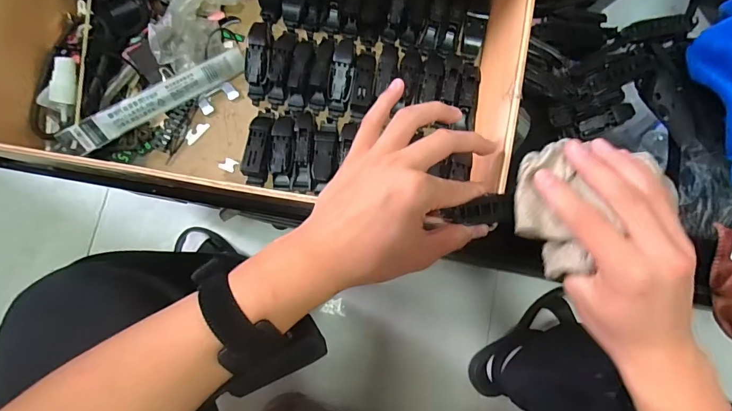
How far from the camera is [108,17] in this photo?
0.392 meters

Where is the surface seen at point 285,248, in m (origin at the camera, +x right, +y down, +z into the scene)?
(-0.051, 0.028, 0.263)

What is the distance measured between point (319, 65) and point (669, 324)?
13.92 inches

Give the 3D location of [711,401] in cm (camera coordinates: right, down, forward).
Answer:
(21.9, 12.4, 23.9)

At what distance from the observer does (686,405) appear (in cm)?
23.8

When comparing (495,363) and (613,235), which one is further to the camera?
(495,363)

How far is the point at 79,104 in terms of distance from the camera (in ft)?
1.233

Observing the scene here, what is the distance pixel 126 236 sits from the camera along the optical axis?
0.858 metres

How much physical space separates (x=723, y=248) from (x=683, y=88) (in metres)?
0.170

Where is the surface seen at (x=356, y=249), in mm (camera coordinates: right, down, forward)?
(-5, 28, 253)

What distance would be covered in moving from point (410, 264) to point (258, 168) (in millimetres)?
188

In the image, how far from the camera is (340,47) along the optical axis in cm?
40.8

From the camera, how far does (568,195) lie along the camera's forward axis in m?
0.254

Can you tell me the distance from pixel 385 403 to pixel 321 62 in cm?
67.7

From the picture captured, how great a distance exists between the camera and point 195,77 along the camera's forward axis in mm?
402

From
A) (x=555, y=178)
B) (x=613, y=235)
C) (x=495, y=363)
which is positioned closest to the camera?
(x=613, y=235)

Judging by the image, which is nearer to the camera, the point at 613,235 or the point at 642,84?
the point at 613,235

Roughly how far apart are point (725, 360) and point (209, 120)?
1.094m

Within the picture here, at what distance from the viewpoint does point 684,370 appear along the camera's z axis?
0.784 feet

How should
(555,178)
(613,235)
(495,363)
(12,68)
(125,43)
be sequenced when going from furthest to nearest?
1. (495,363)
2. (125,43)
3. (12,68)
4. (555,178)
5. (613,235)

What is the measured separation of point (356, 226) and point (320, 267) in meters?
0.034

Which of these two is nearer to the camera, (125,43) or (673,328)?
(673,328)

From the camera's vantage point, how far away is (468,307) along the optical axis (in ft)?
2.629
